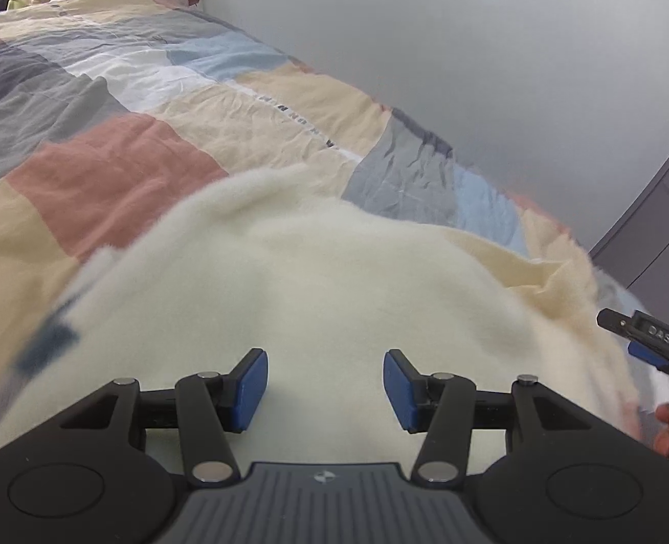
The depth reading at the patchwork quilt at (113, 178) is 26 cm.
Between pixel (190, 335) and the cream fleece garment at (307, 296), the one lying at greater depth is the cream fleece garment at (307, 296).
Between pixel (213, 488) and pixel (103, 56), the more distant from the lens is pixel (103, 56).
